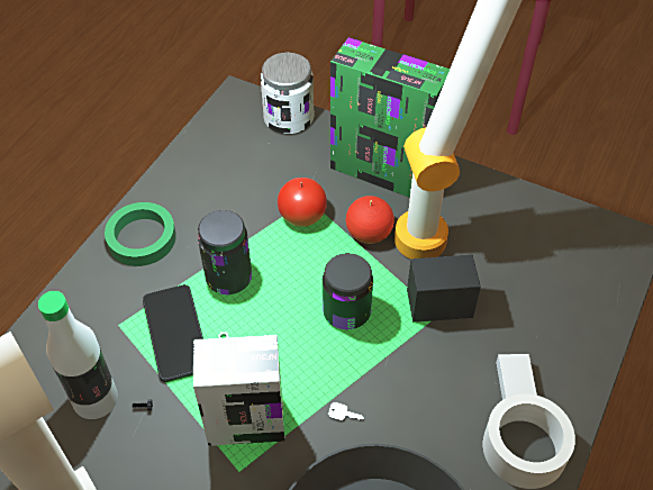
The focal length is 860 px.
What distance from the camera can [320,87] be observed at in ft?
7.886

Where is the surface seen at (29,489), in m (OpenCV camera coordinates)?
(-0.253, 0.208, 0.726)

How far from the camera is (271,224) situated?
130.7 cm

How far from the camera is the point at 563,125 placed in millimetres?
2308

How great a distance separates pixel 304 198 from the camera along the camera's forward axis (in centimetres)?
125.3

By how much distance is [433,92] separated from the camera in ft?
3.792

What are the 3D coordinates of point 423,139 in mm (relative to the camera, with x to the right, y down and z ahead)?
(125, -136, 1113)

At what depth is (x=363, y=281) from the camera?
112.6 centimetres

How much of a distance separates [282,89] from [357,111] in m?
0.156

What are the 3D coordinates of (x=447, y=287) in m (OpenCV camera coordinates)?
(0.160, 0.055, 1.143)

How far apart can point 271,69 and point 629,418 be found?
1.048 meters

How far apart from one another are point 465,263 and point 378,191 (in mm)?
235

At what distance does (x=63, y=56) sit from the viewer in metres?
2.491

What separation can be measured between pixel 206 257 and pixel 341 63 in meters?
0.329

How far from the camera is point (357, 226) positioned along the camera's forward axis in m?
1.242

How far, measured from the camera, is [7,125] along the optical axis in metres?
2.319

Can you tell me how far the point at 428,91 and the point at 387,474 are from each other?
1.640 feet
